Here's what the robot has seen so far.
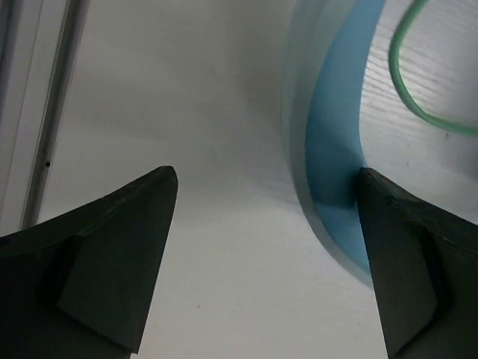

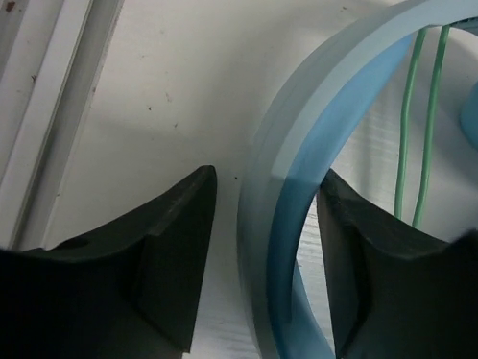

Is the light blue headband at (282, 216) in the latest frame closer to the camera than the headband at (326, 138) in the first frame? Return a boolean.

True

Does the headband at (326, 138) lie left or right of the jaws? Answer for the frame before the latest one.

right

